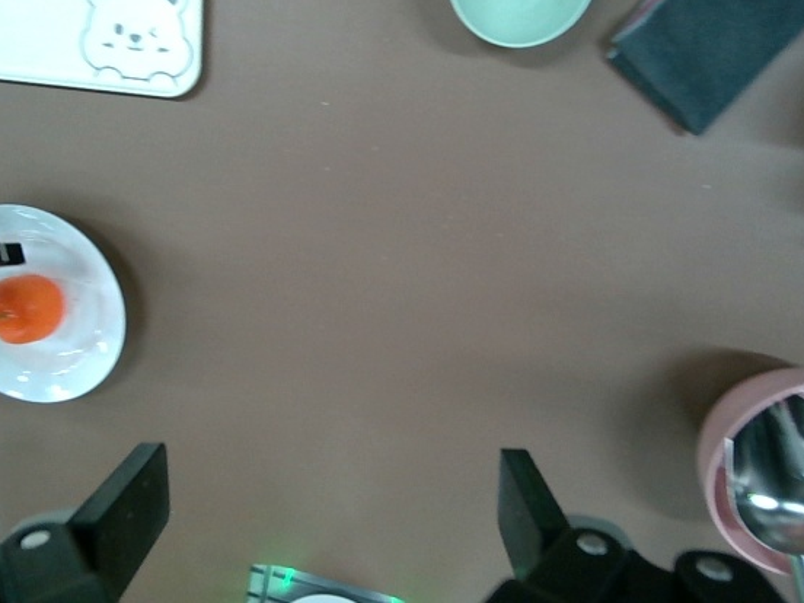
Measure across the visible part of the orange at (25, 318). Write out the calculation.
True span ≈ 6.9 cm
Opposite edges: (17, 277), (30, 341)
Span in pixels = √((30 − 17)² + (341 − 277)²) = 65 px
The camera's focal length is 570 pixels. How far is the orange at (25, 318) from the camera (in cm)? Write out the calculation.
Depth = focal length × true span ÷ span in pixels = 570 × 6.9 ÷ 65 = 60.5 cm
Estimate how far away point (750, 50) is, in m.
0.485
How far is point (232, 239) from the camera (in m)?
0.593
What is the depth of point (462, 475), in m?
0.626
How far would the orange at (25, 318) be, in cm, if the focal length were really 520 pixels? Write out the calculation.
Depth = focal length × true span ÷ span in pixels = 520 × 6.9 ÷ 65 = 55.2 cm
